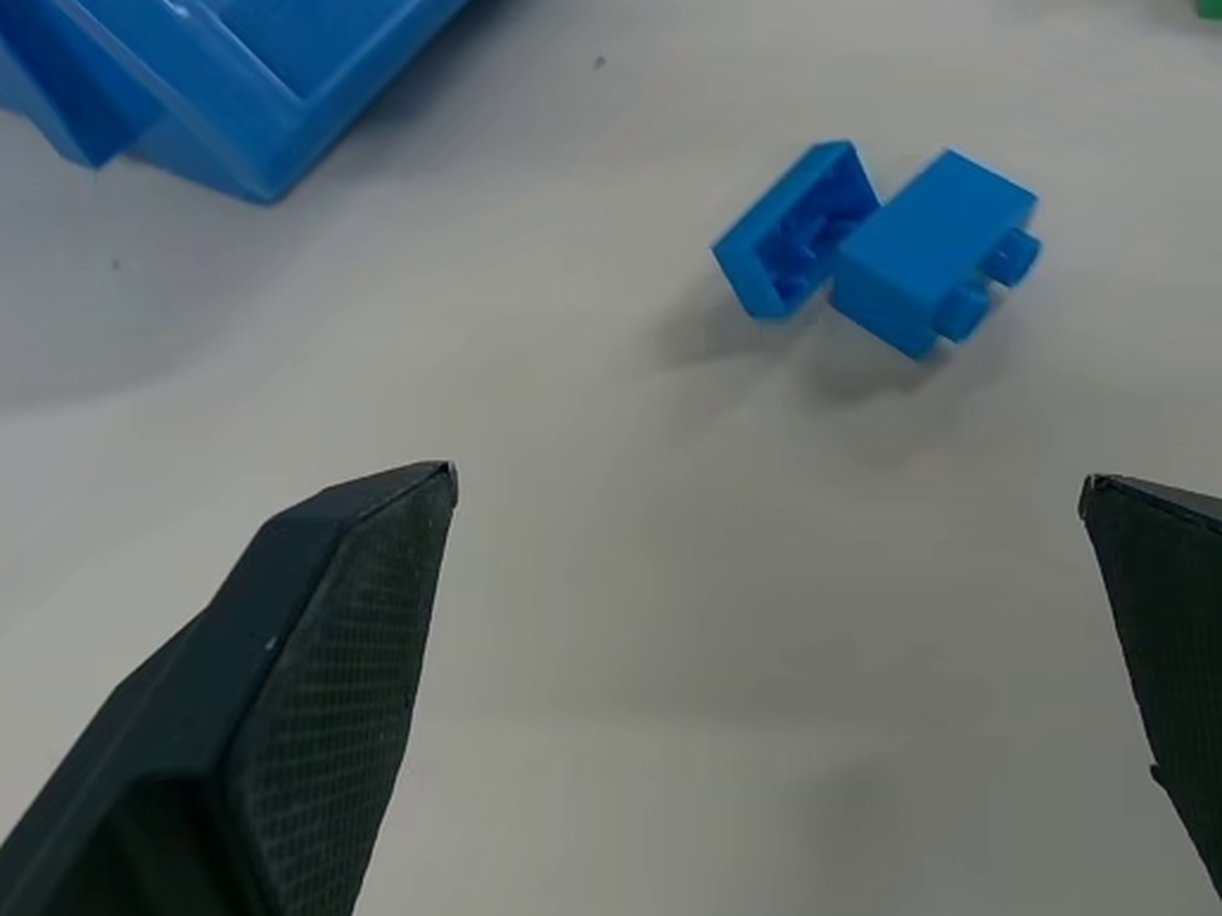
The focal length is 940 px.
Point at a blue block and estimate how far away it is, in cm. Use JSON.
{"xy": [777, 255], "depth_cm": 15.2}
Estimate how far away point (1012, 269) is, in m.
0.149
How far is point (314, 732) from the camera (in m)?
0.066
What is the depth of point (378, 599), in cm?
7.8
